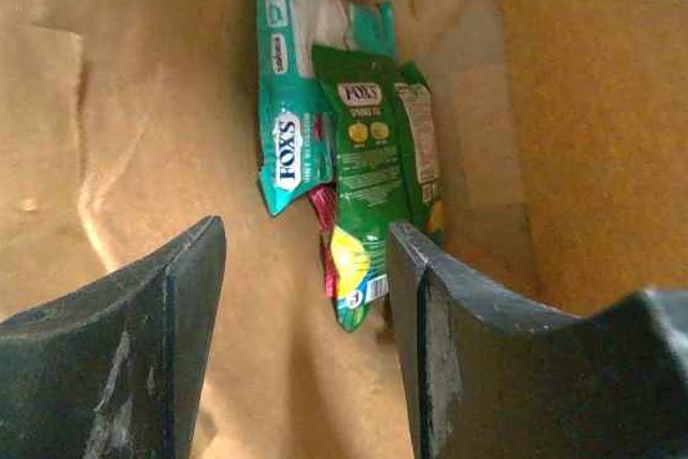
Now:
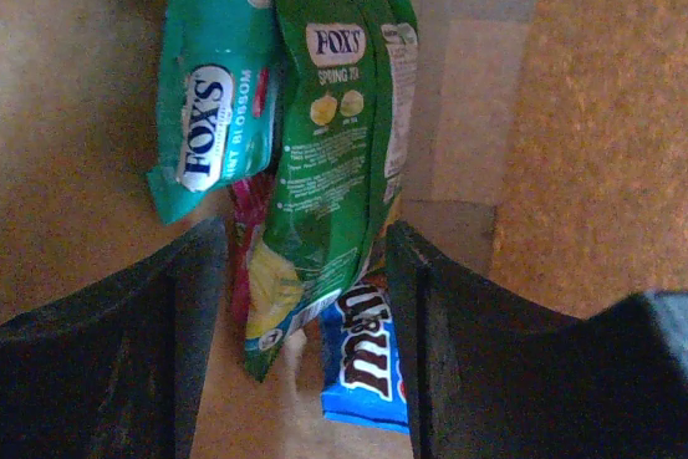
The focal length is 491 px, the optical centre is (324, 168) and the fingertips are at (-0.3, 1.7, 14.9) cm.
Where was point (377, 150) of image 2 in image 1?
[407, 163]
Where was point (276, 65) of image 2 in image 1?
[326, 113]
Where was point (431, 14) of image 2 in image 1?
[434, 74]
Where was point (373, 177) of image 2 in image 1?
[409, 182]
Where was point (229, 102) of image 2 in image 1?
[299, 133]
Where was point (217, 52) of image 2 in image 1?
[288, 105]
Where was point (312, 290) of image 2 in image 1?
[379, 261]
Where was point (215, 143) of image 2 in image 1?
[295, 158]
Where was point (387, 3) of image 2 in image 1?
[398, 71]
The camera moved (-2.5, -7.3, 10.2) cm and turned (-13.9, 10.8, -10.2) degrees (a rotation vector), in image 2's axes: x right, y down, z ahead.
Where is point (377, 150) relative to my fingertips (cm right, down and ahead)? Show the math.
Same point in image 1: (407, 163)
Lens distortion: small
Without the rotation = (407, 163) rotated by (13.9, -10.8, 10.2) degrees = (325, 49)
Parallax in y = 49 - 150 = -101 px
Pixels from centre = 49 - 168 = -119 px
Depth = (focal length * move down - pixels from centre * move ahead) / parallax = (491 * (-7.3) - (-119) * 10.2) / (-101) = (-3584.3 - (-1213.8)) / (-101) = -2370.5 / (-101) = 23.5 cm
Right of the camera = (x - centre x) * depth / focal length = (377 - 324) * 23.5 / 491 = 2.5 cm
Down from the camera = (y - centre y) * depth / focal length = (150 - 168) * 23.5 / 491 = -0.9 cm
Offset = (right, down, depth) - fingertips = (2.5, -0.9, 23.5) - (-0.3, 1.7, 14.9) = (2.8, -2.6, 8.6) cm
If I closed now, would that point be between the fingertips? no
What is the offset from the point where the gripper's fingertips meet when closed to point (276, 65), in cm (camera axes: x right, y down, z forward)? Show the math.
Same point in image 1: (326, 113)
Lens distortion: small
Without the rotation = (326, 113) rotated by (13.9, -10.8, 10.2) degrees = (252, -22)
Parallax in y = -22 - 65 = -87 px
Pixels from centre = -22 - 168 = -190 px
Depth = (focal length * move down - pixels from centre * move ahead) / parallax = (491 * (-7.3) - (-190) * 10.2) / (-87) = (-3584.3 - (-1938)) / (-87) = -1646.3 / (-87) = 18.9 cm
Right of the camera = (x - centre x) * depth / focal length = (276 - 324) * 18.9 / 491 = -1.8 cm
Down from the camera = (y - centre y) * depth / focal length = (65 - 168) * 18.9 / 491 = -4.0 cm
Offset = (right, down, depth) - fingertips = (-1.8, -4.0, 18.9) - (-0.3, 1.7, 14.9) = (-1.5, -5.7, 4.0) cm
If I closed now, would that point be between the fingertips? no
